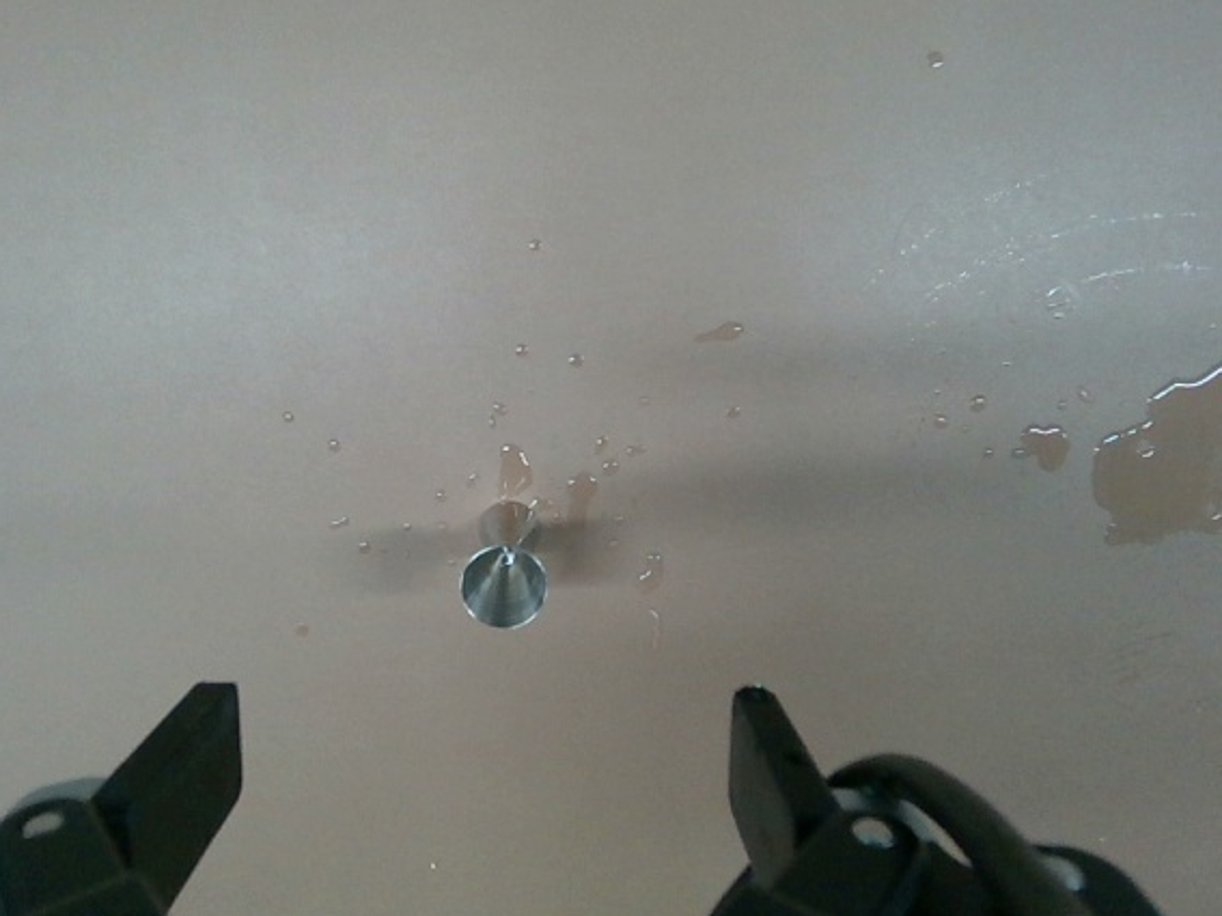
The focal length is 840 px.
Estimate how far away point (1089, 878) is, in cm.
9.3
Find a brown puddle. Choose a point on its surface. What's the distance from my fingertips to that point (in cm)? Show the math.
Where the fingertips would meet: at (486, 732), depth ≈ 16.4 cm
Brown puddle: at (1158, 455), depth ≈ 56.7 cm
Ahead = object depth − fingertip depth = 56.7 − 16.4 = 40.3 cm
Right of the fingertips ≈ 43.5 cm
Down from the fingertips ≈ -3.5 cm
Distance = √(ahead² + right² + down²) = √(40.3² + 43.5² + (-3.5)²) = 59.4 cm
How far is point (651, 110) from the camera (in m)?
0.537
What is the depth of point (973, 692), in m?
0.589
